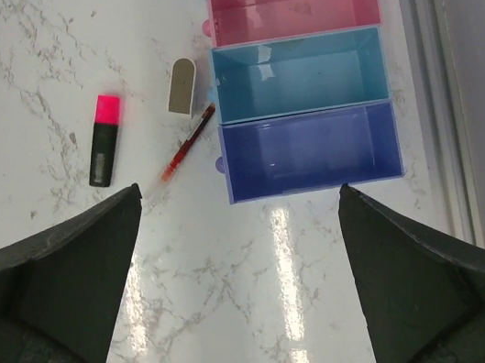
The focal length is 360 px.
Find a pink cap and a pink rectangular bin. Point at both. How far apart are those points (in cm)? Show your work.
Pink cap: at (109, 104), depth ~ 40.6 cm
Pink rectangular bin: at (276, 3), depth ~ 42.3 cm
Difference in the image plane ~ 22.6 cm
Depth difference = 42.3 - 40.6 = 1.7 cm
Straight-line distance = sqrt(difference in the image plane**2 + depth difference**2) = sqrt(22.6**2 + 1.7**2) = 22.7 cm
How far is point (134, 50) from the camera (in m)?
0.427
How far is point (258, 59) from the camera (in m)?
0.395
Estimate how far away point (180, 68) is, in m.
0.383
